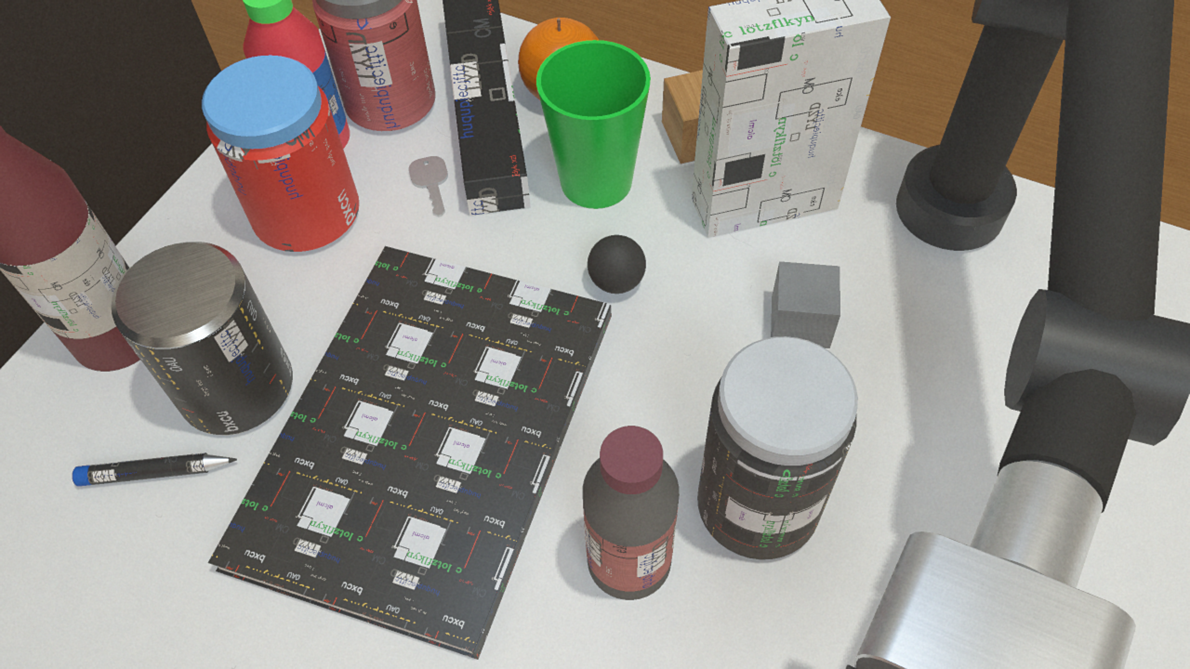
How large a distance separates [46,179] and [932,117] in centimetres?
170.1

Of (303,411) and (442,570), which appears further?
(303,411)

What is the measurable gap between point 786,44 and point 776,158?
98 mm

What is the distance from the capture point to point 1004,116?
0.62m

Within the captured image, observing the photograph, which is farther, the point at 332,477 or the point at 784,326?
the point at 784,326

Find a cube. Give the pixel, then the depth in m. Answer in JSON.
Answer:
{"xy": [806, 302], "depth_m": 0.644}

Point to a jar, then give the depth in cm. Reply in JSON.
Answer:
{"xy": [774, 445], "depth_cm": 48.1}

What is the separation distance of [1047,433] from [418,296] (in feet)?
1.33

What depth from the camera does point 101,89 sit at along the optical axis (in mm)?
1007

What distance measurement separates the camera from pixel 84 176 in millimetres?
1026

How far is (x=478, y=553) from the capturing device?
582 mm

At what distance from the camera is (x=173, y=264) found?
0.58m

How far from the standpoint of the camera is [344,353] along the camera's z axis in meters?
0.66

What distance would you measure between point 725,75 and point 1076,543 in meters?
0.33

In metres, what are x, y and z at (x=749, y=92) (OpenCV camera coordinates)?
(0.093, -0.145, 0.612)

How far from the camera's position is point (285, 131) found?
0.63 meters

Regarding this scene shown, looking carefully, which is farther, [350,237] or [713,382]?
[350,237]

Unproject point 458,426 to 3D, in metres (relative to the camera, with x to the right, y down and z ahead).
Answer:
(-0.084, 0.057, 0.627)

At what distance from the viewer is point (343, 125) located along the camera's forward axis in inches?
30.23
